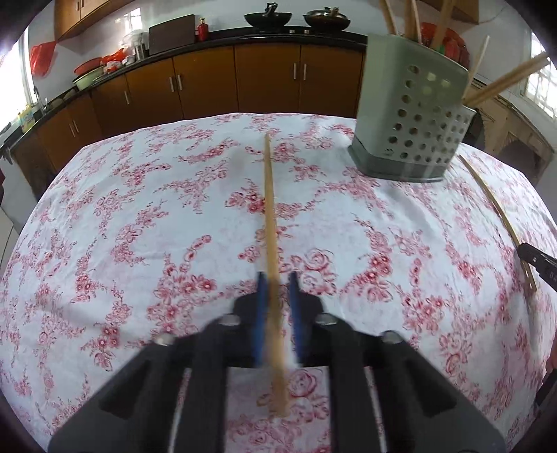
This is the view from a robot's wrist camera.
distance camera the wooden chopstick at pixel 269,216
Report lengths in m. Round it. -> 0.17m
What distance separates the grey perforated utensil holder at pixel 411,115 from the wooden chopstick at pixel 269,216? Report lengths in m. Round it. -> 0.16m
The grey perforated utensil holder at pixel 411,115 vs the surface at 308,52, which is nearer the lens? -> The grey perforated utensil holder at pixel 411,115
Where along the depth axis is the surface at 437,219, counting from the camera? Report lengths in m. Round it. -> 0.17m
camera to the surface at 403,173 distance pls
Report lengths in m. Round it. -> 0.19m
